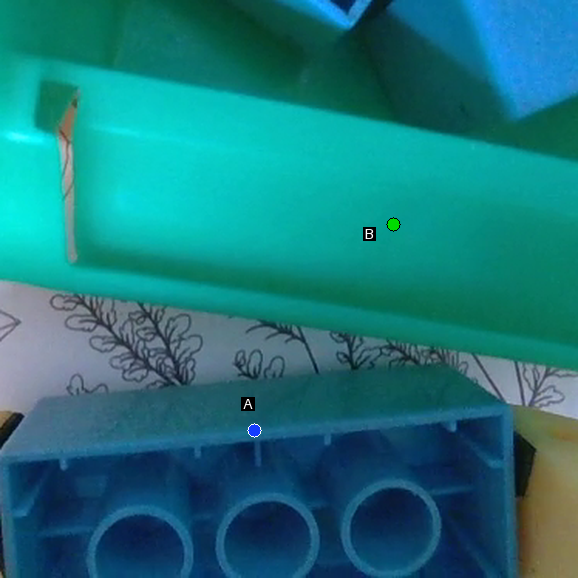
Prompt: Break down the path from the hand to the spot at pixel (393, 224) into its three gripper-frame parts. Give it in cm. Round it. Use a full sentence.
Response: Seen from the gripper's frame, the fingertips reach the spot at pixel (393, 224) by moving 1 centimetre to the right, 5 centimetres up and 2 centimetres back.

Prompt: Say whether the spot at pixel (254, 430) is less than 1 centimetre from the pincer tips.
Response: no

